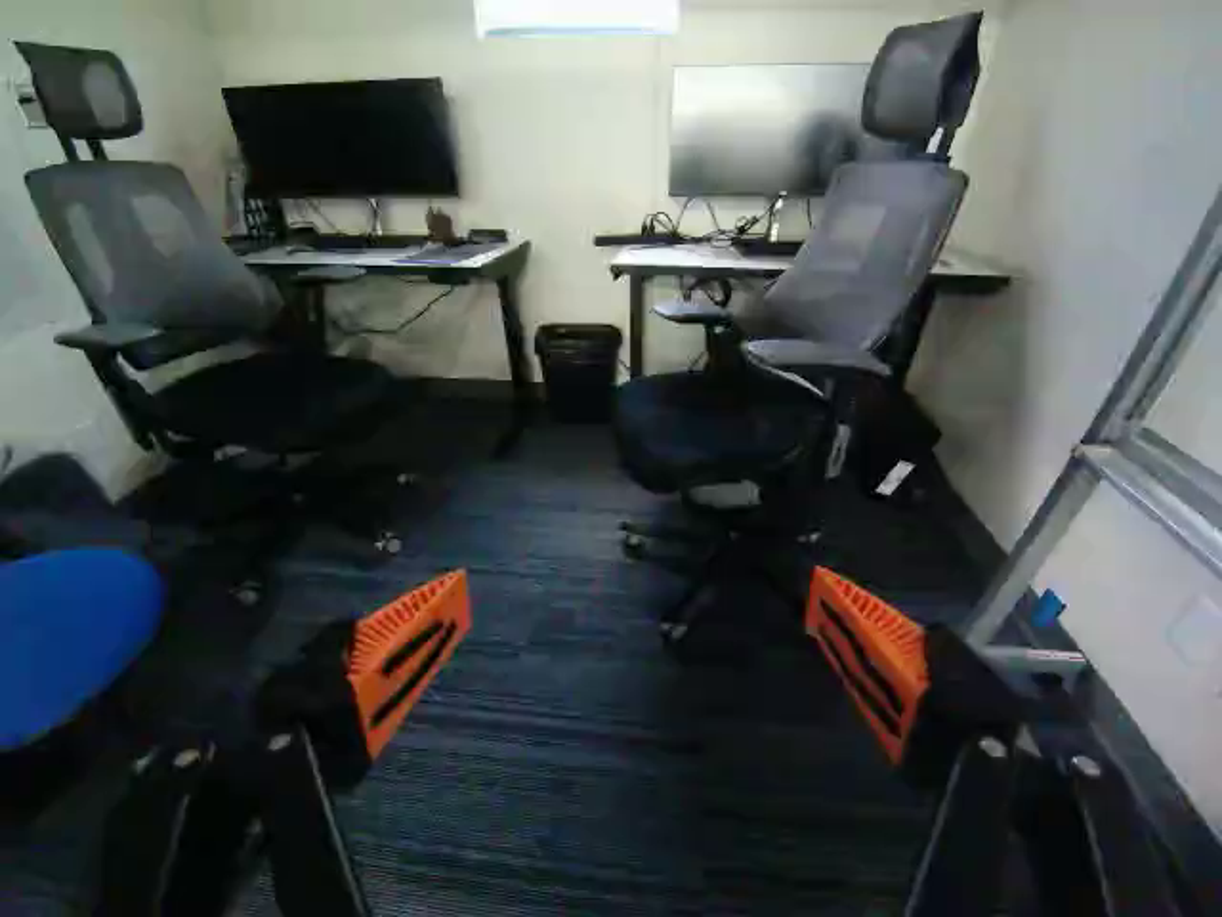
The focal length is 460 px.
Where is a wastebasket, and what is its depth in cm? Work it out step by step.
Location: (579, 354)
Edge pixels: (578, 325), (578, 423)
Size in pixels = 423 - 325 = 98 px
True size: about 44.6 cm
Distance = focal length * true size / size in pixels = 460 * 44.6 / 98 = 209.3 cm
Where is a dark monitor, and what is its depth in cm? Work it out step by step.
Location: (375, 138)
Edge pixels: (237, 137), (451, 137)
Size in pixels = 451 - 237 = 214 px
True size: about 80.7 cm
Distance = focal length * true size / size in pixels = 460 * 80.7 / 214 = 173.5 cm
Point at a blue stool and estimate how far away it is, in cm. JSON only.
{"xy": [104, 610], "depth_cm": 56.0}
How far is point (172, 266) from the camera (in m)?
1.142
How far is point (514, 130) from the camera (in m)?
1.771
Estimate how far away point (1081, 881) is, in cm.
8.1
